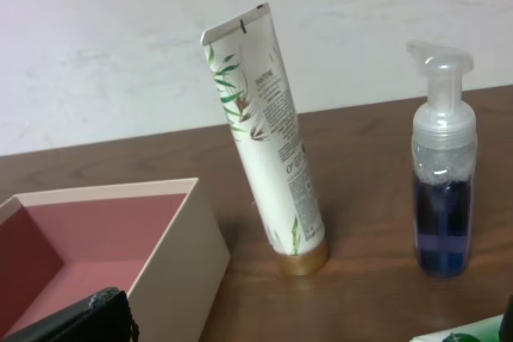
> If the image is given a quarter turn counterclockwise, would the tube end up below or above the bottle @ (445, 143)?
Below.
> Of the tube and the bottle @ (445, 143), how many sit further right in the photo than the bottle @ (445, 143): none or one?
None.
